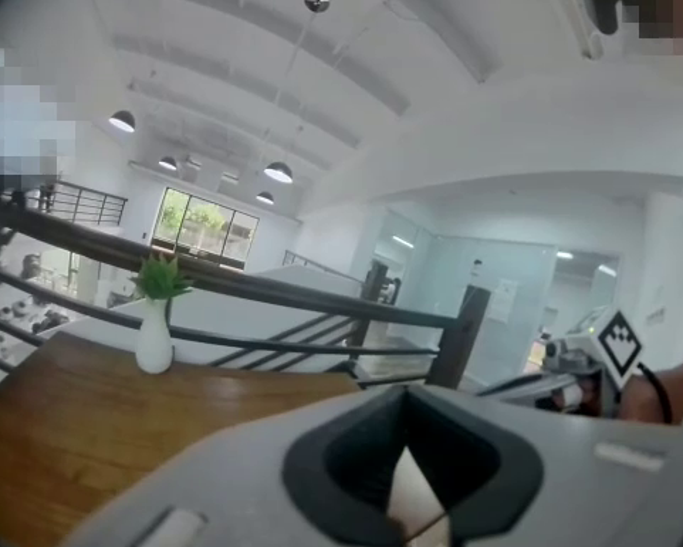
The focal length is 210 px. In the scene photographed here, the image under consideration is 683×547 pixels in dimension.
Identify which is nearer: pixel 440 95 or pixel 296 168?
pixel 440 95

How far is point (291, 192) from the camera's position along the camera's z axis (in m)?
6.697

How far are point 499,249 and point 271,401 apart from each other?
3729 millimetres

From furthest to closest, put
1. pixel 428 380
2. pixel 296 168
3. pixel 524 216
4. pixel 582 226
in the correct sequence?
pixel 296 168, pixel 524 216, pixel 582 226, pixel 428 380

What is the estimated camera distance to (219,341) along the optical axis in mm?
713

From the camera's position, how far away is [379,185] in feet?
9.425

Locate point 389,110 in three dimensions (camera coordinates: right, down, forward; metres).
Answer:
(0.625, -2.593, 2.887)

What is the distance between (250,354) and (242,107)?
4.675 m

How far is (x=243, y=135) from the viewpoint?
4.806m

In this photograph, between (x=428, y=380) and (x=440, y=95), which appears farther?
(x=440, y=95)

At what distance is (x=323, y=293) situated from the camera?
2.753ft

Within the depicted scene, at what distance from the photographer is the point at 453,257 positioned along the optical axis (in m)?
3.698

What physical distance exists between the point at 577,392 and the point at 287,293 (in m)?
0.781

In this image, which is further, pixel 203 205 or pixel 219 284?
pixel 203 205

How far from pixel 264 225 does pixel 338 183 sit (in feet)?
11.052

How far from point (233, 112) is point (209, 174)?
2.063m

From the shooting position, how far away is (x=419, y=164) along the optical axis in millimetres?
2207

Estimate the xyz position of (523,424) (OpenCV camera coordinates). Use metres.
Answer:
(0.059, 0.053, 0.047)

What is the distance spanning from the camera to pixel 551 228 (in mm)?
2138

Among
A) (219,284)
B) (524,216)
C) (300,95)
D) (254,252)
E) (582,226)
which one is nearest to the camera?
(219,284)

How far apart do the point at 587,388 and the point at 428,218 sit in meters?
4.410

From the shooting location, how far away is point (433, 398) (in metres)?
0.084

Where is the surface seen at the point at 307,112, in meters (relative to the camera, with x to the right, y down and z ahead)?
(-0.787, -3.036, 3.683)
